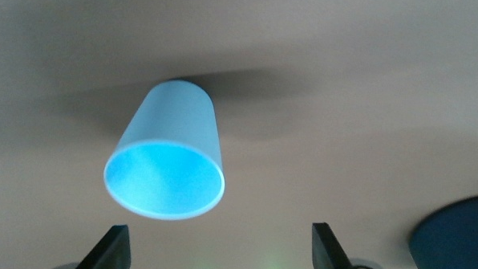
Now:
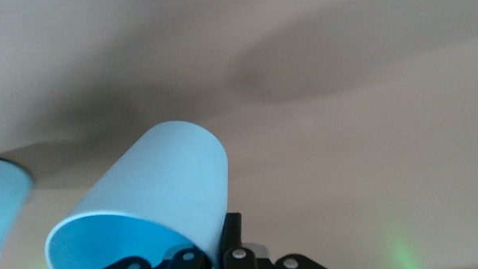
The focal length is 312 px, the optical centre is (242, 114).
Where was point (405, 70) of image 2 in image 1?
[93, 153]
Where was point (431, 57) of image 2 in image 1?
[111, 146]
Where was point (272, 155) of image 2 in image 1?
out of view
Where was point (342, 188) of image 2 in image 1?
[82, 236]
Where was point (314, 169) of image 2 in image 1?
[47, 218]
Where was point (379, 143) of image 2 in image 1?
[99, 204]
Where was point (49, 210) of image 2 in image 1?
out of view
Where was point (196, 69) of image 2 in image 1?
out of view
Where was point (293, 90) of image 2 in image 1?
out of view
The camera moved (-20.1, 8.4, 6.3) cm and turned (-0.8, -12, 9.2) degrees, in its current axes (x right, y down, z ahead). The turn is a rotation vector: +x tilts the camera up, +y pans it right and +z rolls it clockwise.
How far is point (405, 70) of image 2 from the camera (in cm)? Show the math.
In image 1: (93, 153)
Lens distortion: small
Corrected for the turn = (93, 153) rotated by (0.8, 12, -9.2) degrees = (174, 163)
Disparity in x = 174 - 405 = -231 px
Pixels from centre = 174 - 242 = -68 px
Depth = (focal length * move right - pixels from centre * move ahead) / disparity = (312 * (-20.1) - (-68) * 6.3) / (-231) = (-6271.2 - (-428.4)) / (-231) = -5842.8 / (-231) = 25.3 cm
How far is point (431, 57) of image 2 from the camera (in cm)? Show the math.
In image 1: (111, 146)
Lens distortion: small
Corrected for the turn = (111, 146) rotated by (0.8, 12, -9.2) degrees = (188, 154)
Disparity in x = 188 - 431 = -243 px
Pixels from centre = 188 - 242 = -54 px
Depth = (focal length * move right - pixels from centre * move ahead) / disparity = (312 * (-20.1) - (-54) * 6.3) / (-243) = (-6271.2 - (-340.2)) / (-243) = -5931 / (-243) = 24.4 cm
